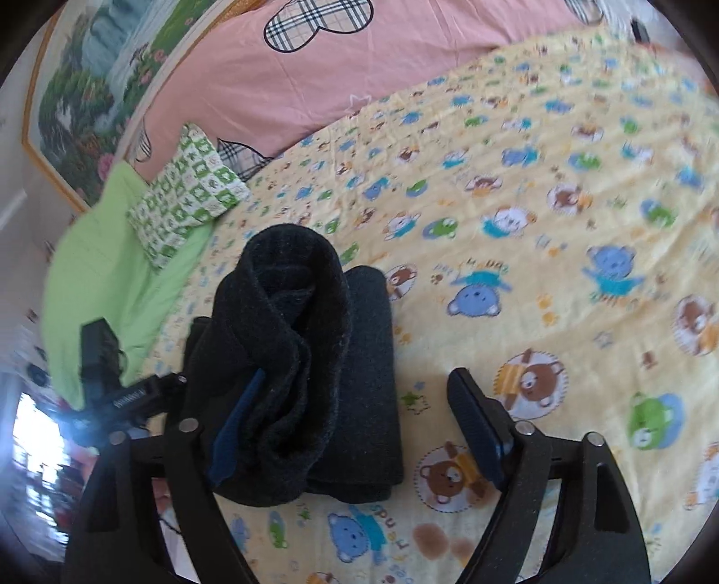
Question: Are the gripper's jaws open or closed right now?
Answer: The gripper's jaws are open.

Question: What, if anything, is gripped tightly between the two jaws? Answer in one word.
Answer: Nothing

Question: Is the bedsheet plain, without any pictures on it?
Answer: No, the bedsheet is covered in cartoon animal pictures.

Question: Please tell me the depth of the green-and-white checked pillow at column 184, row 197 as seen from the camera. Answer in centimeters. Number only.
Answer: 51.1

